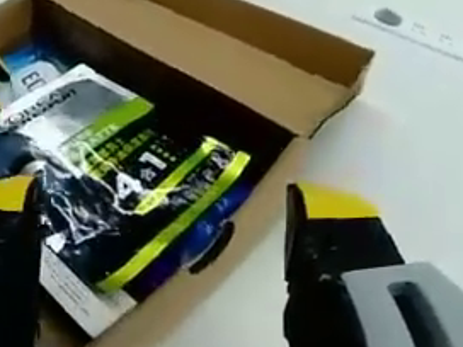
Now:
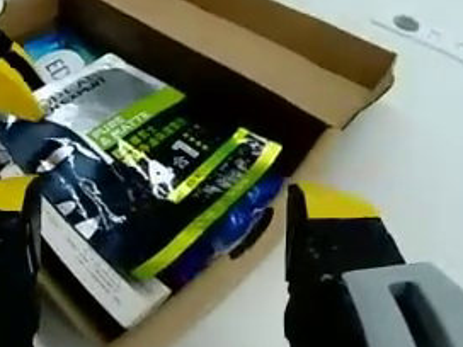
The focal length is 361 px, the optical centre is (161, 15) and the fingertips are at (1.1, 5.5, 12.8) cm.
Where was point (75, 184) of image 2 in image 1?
[46, 198]
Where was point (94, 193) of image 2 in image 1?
[64, 206]
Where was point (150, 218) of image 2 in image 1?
[117, 231]
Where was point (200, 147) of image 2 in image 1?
[167, 158]
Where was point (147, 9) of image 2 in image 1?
[116, 19]
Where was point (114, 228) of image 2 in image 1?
[83, 242]
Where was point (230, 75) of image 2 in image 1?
[196, 85]
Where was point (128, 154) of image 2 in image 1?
[96, 167]
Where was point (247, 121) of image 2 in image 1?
[215, 131]
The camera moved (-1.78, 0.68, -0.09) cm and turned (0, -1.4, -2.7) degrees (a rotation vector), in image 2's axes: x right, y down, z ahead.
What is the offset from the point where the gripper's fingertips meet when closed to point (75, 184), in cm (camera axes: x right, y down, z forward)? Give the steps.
Match in image 1: (46, 198)
Lens distortion: too large to triangulate
Depth by eye ≈ 17.2 cm
Right of the camera ≈ -4.5 cm
Down from the camera ≈ 8.9 cm
Offset = (right, down, depth) - fingertips = (-4.5, 8.9, 17.2) - (1.1, 5.5, 12.8) = (-5.6, 3.4, 4.4) cm
Is that point where the fingertips would close? no
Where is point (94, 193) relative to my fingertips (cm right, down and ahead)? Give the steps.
Match in image 1: (64, 206)
Lens distortion: too large to triangulate
Depth by eye ≈ 16.8 cm
Right of the camera ≈ -3.5 cm
Down from the camera ≈ 9.2 cm
Offset = (right, down, depth) - fingertips = (-3.5, 9.2, 16.8) - (1.1, 5.5, 12.8) = (-4.6, 3.7, 4.0) cm
Is that point where the fingertips would close? no
